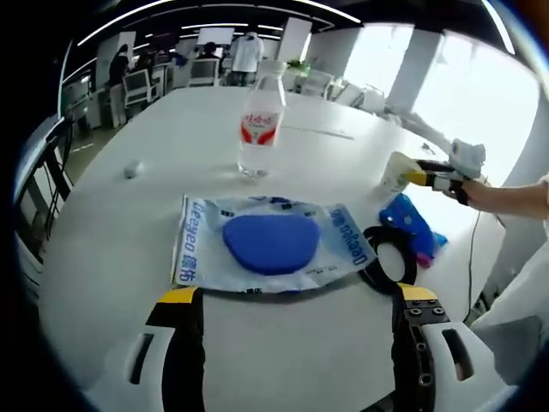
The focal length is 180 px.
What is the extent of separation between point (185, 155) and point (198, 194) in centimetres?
11.3

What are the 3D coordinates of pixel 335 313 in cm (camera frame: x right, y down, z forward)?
(4.5, 10.5, 16.2)

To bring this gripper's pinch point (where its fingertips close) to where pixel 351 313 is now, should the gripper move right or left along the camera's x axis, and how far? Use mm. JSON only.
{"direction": "right", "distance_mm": 65}

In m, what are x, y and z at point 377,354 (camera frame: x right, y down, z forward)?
(0.091, 0.152, 0.131)

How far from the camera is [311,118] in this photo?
0.57 m

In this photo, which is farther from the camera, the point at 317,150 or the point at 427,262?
the point at 317,150

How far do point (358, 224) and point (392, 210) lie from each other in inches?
3.01

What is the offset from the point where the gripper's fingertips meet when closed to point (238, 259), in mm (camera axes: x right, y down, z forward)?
(-51, -3, 46)

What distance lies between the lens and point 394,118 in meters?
1.73

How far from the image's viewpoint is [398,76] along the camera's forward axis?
2023mm

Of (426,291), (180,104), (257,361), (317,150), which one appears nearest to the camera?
(426,291)

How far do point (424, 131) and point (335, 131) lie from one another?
232.8 centimetres

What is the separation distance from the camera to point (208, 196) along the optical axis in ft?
0.76

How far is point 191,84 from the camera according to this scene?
69.89 inches

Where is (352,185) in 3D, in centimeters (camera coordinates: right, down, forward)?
(11.4, -4.8, 32.9)

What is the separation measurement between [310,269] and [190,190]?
0.628 feet

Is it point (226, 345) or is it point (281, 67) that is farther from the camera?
point (281, 67)

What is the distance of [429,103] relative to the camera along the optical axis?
67.05 inches

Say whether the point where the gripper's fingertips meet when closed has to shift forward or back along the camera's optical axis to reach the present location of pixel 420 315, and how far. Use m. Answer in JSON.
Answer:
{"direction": "back", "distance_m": 0.065}

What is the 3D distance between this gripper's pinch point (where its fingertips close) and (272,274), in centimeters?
4.9

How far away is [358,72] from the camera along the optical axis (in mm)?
2930

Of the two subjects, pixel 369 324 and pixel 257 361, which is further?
pixel 369 324

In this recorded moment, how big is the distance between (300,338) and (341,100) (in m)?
1.80

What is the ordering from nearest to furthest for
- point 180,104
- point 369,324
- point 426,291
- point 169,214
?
point 426,291
point 369,324
point 169,214
point 180,104

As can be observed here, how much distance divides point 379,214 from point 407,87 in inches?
121.40

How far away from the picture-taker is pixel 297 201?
26.3cm

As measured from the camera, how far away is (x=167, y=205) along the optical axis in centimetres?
20.1
